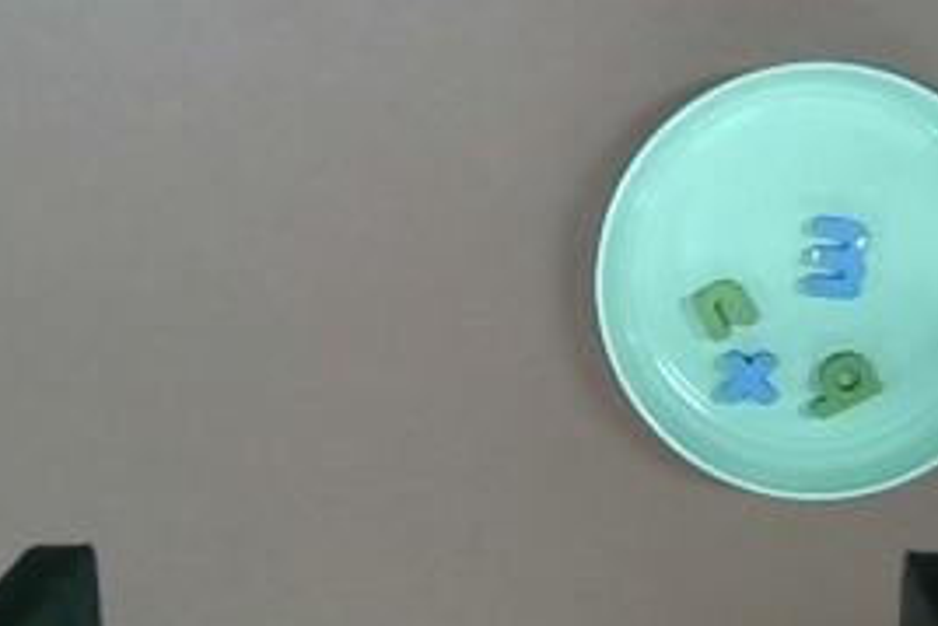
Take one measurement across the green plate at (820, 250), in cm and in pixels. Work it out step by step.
True size ~ 20.0 cm
Edges: (817, 64), (817, 498)
Apparent size = 498 - 64 = 434 px
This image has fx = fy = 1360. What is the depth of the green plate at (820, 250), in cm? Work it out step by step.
Depth = focal length * true size / apparent size = 1360 * 20.0 / 434 = 62.7 cm
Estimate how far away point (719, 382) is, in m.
0.63
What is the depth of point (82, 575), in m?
0.15
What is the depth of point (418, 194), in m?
0.64
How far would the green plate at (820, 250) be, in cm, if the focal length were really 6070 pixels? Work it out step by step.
Depth = focal length * true size / apparent size = 6070 * 20.0 / 434 = 279.7 cm
